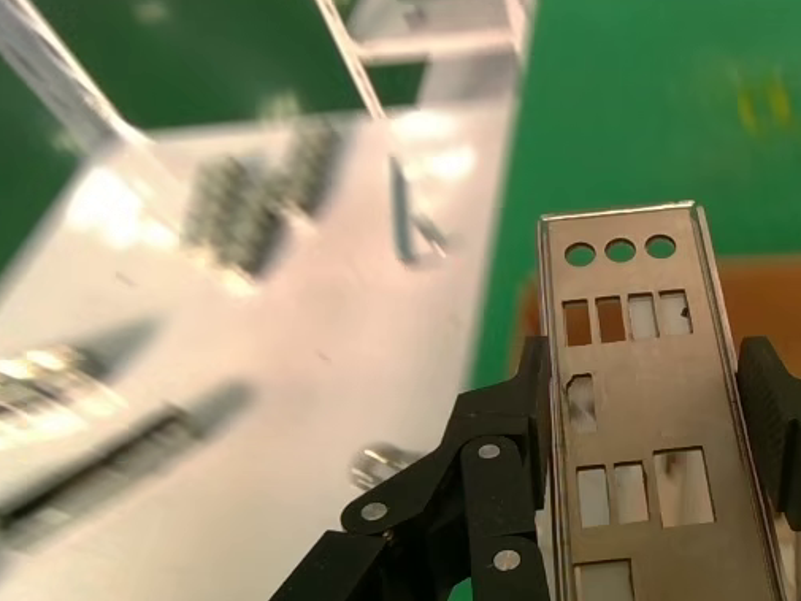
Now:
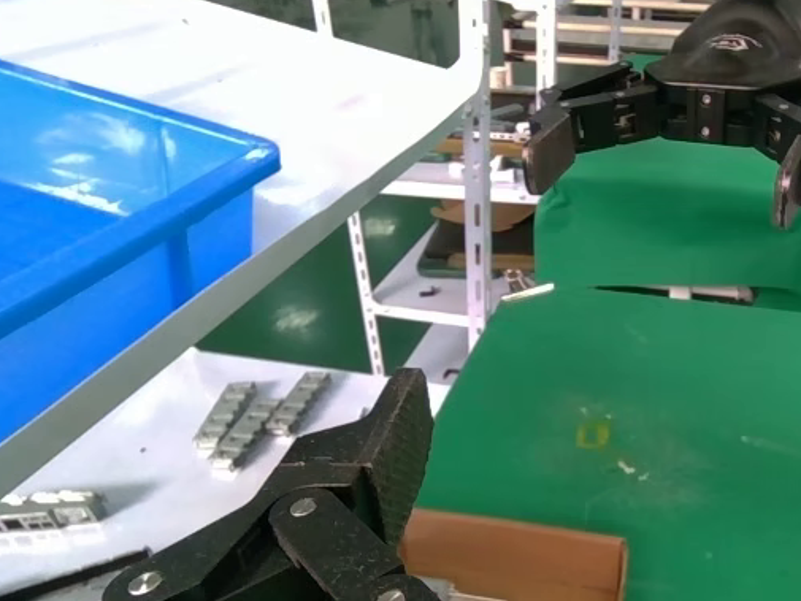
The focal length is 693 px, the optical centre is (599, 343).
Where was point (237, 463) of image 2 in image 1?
[251, 269]
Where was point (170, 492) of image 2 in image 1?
[181, 327]
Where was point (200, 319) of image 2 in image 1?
out of view
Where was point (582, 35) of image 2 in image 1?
out of view
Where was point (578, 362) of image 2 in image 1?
[695, 8]
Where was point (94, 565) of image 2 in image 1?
[115, 442]
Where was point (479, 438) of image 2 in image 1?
[594, 149]
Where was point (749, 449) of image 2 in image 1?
out of view
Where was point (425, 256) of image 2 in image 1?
out of view
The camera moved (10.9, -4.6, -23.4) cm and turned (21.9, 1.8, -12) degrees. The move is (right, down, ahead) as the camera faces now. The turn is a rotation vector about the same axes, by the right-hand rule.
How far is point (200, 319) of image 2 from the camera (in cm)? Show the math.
In image 1: out of view, so can't triangulate
Depth by eye ≈ 36.5 cm
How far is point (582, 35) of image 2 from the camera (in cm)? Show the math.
In image 1: out of view, so can't triangulate
Depth by eye ≈ 279.4 cm
